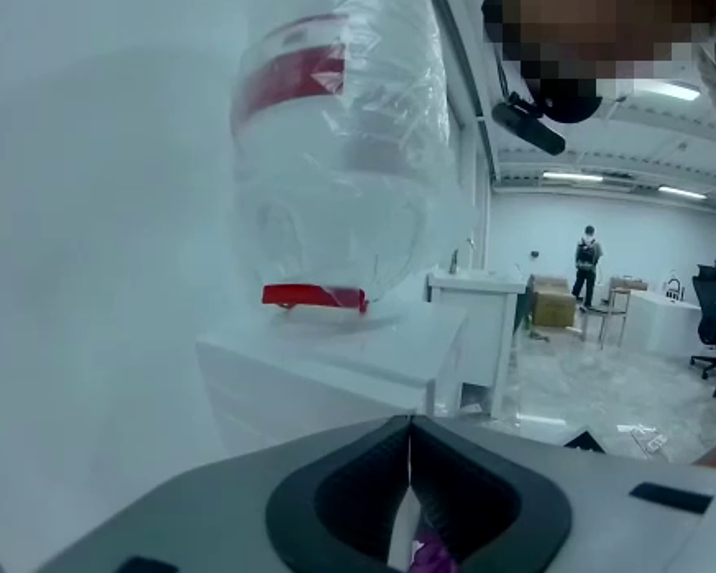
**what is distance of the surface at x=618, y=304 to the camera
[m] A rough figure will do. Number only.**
2.04

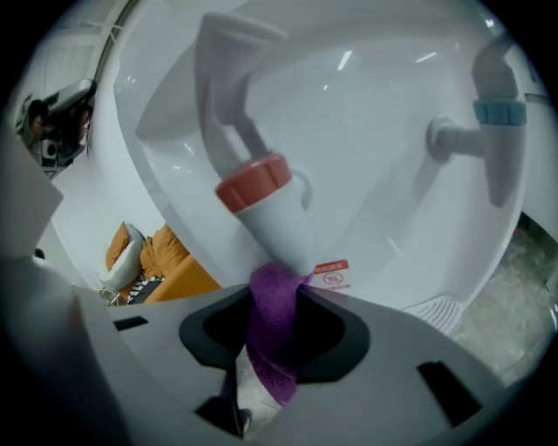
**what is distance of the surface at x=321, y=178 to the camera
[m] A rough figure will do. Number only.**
0.08

